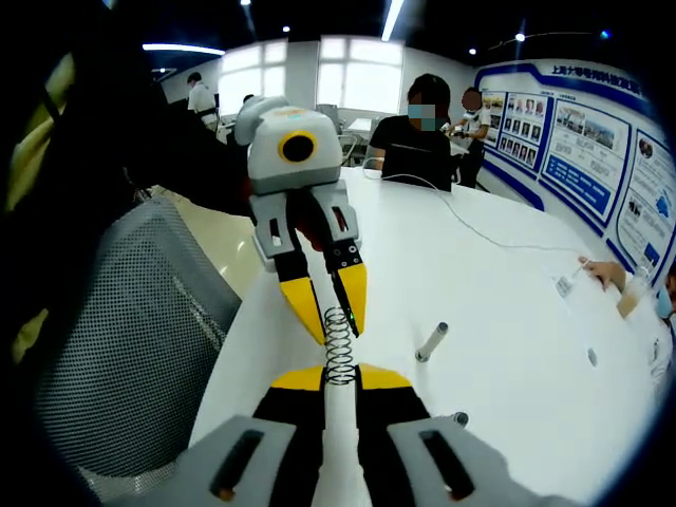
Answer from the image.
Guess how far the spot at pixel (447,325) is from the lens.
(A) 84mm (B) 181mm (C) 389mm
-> B
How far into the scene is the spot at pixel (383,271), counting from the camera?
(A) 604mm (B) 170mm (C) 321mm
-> C
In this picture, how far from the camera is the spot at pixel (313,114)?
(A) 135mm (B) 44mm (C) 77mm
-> A
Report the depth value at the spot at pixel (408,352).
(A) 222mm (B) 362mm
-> A
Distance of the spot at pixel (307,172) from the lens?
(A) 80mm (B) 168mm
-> B
